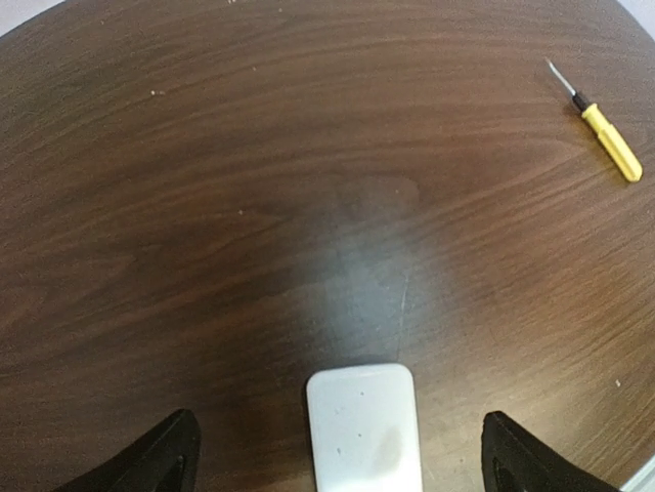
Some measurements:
- Is the fingertip distance to the screwdriver shorter than 71 cm? Reply YES or NO.
- YES
